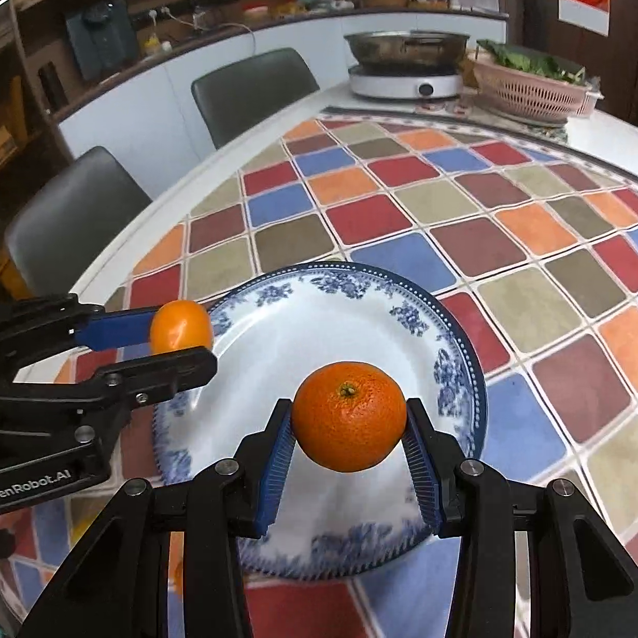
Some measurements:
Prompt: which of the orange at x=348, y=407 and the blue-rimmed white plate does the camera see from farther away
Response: The blue-rimmed white plate.

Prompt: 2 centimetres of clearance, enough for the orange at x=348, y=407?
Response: No.

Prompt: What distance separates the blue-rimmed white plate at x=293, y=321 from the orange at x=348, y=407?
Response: ~14.2 centimetres.

